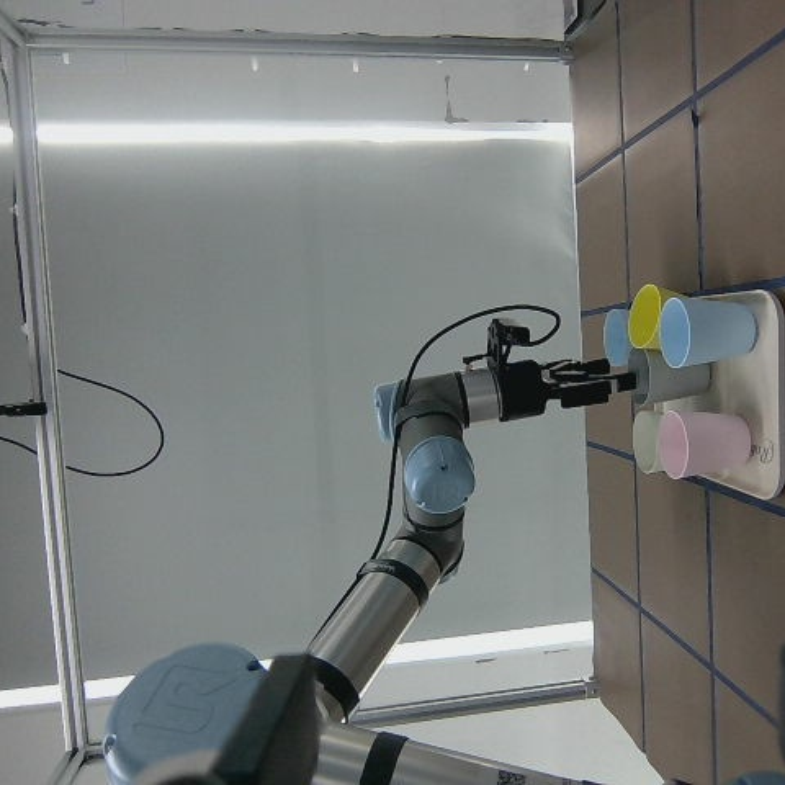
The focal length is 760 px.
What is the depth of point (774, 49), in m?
0.759
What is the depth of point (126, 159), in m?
2.433
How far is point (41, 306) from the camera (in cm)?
124.0
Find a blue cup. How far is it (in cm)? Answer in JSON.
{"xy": [704, 331], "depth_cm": 80.2}
